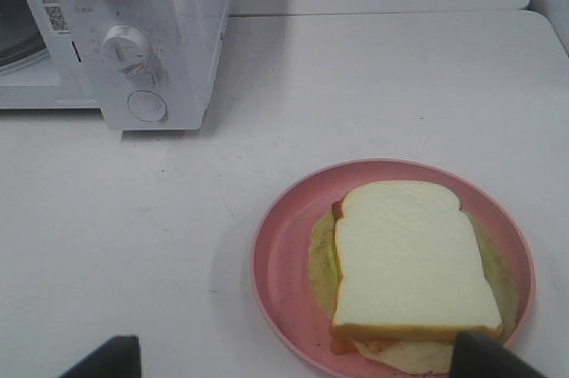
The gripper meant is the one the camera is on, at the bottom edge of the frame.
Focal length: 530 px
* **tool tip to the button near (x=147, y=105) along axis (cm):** 41.3
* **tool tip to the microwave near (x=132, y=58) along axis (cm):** 36.9
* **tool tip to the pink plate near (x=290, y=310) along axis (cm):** 25.4
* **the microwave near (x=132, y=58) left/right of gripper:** left
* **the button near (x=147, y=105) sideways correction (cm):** 13.0 to the left
